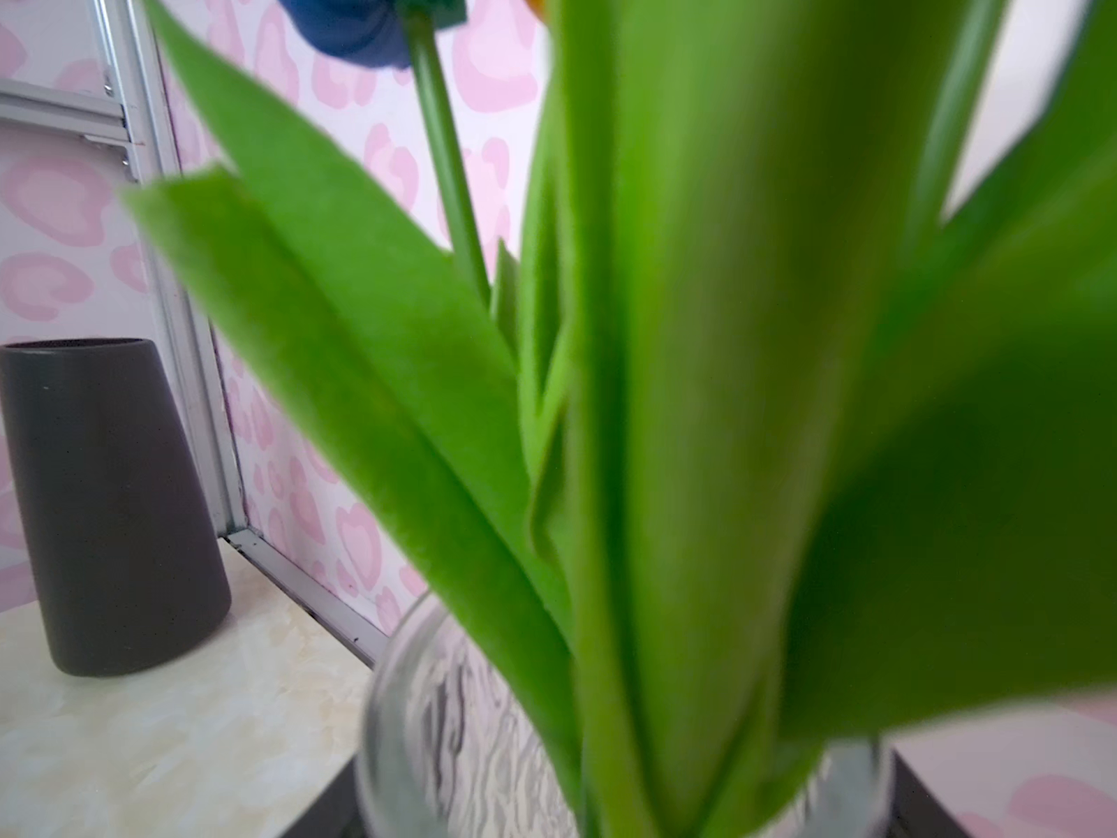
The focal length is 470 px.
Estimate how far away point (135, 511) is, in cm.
31.8
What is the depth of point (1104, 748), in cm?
13.6
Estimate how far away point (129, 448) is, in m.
0.31
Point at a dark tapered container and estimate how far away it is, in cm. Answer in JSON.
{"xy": [120, 536], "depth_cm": 31.5}
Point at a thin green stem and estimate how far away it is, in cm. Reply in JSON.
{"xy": [432, 91], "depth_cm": 7.1}
